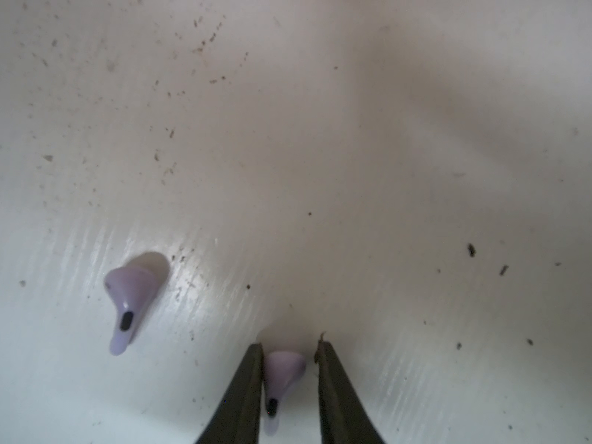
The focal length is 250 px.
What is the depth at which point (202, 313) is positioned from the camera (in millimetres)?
95

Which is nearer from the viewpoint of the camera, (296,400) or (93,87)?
(93,87)

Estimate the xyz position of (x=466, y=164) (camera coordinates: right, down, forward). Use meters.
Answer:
(0.065, -0.021, 0.096)

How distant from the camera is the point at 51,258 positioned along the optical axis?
0.087m

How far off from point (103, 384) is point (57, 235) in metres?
0.055

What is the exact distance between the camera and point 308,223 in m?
0.094

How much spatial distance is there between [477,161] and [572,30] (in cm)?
5.9

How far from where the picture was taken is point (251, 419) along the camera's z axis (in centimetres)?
8.1

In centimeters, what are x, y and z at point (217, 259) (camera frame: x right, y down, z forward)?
(-2.9, 1.3, 9.3)

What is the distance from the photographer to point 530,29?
93 millimetres

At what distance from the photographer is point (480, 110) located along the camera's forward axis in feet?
0.311

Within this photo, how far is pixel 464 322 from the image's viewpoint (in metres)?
0.103

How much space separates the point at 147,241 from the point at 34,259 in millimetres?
39

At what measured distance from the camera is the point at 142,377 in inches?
3.74

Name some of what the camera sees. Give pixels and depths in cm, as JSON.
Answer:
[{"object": "desk", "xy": [387, 154], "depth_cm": 9.4}]

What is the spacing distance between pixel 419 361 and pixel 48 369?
14.1 cm
